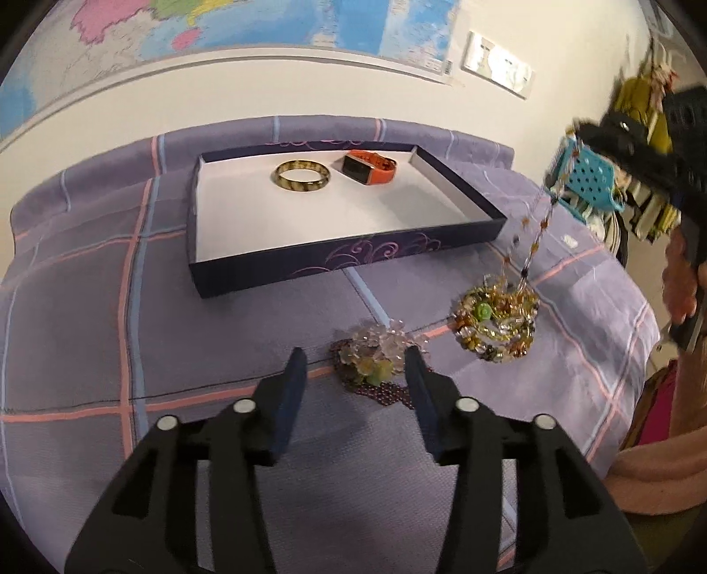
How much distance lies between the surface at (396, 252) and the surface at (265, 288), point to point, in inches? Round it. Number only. 4
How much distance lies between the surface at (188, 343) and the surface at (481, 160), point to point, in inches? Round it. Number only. 25
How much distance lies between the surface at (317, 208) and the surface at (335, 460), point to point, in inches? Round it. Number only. 8
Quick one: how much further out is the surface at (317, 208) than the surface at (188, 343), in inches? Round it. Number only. 4
